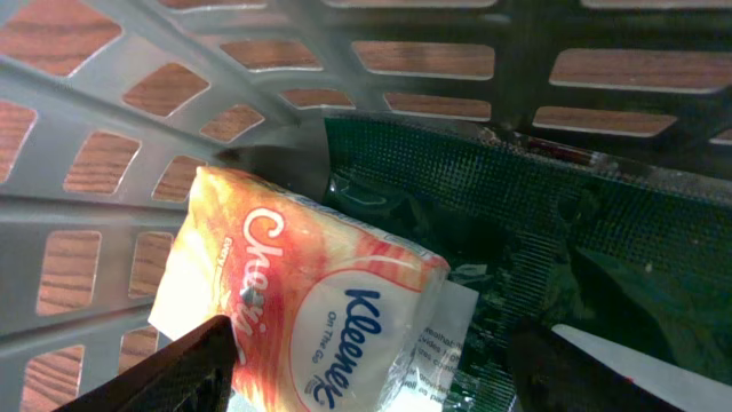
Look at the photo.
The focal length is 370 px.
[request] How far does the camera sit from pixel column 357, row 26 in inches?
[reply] 2.6 inches.
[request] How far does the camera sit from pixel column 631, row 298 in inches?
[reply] 3.5 inches.
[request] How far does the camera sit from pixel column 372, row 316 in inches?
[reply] 3.1 inches.
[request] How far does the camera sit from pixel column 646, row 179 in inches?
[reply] 3.4 inches.
